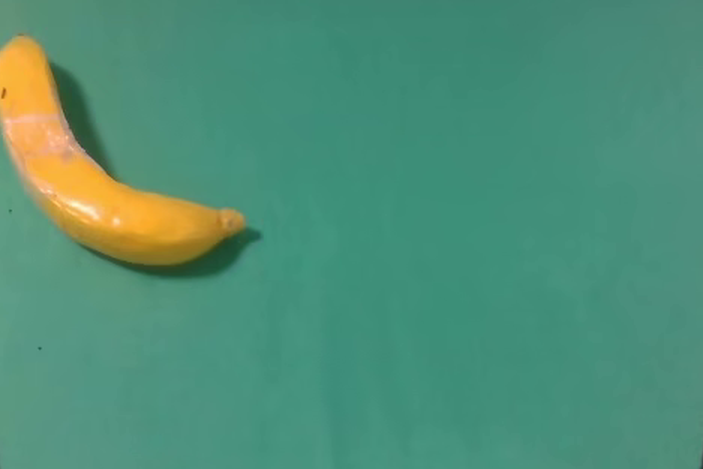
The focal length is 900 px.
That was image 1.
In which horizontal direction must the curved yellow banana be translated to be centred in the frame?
right
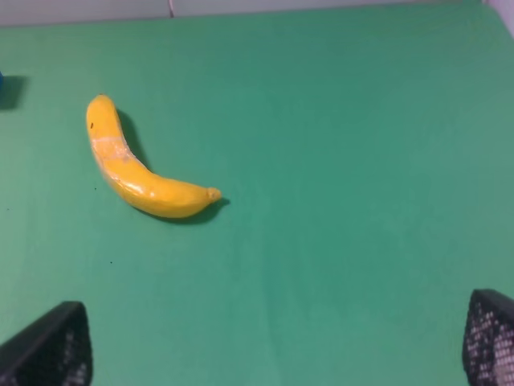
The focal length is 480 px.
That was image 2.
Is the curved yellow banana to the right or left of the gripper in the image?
left
